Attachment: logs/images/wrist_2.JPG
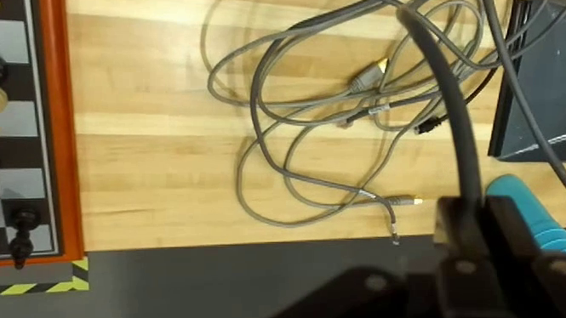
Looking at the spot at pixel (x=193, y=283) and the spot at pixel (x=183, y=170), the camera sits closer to the spot at pixel (x=183, y=170).
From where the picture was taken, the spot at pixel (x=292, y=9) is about 58.6 centimeters away.
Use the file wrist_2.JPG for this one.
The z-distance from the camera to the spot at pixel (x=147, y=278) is 218.6 centimeters.
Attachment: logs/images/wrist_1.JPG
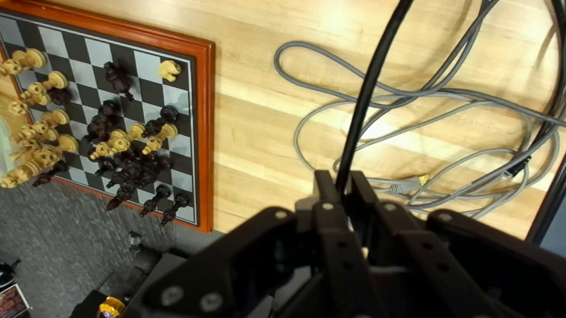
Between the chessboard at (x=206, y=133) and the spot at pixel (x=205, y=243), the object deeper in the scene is the spot at pixel (x=205, y=243).
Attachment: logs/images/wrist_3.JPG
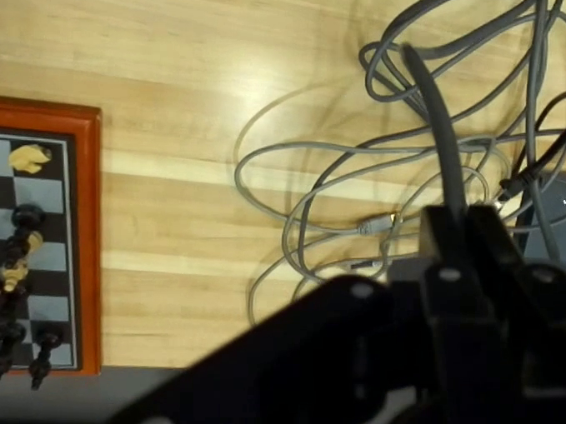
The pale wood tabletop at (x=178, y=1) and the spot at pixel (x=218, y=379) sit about 44.5 centimeters from each other.
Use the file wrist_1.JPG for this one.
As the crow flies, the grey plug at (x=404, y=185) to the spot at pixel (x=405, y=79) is 14.7 centimeters.
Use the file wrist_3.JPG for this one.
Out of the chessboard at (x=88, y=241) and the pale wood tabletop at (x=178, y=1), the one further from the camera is the chessboard.
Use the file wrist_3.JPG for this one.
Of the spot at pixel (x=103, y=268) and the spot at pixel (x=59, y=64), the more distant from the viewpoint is the spot at pixel (x=103, y=268).
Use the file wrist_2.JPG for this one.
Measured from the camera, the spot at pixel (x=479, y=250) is 13.1 centimeters away.
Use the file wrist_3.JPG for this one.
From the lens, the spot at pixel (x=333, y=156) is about 59.5 centimeters away.
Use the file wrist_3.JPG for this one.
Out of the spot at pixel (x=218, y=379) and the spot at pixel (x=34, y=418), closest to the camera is the spot at pixel (x=218, y=379).
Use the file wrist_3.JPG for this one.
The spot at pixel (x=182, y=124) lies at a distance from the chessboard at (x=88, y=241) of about 15.4 centimeters.
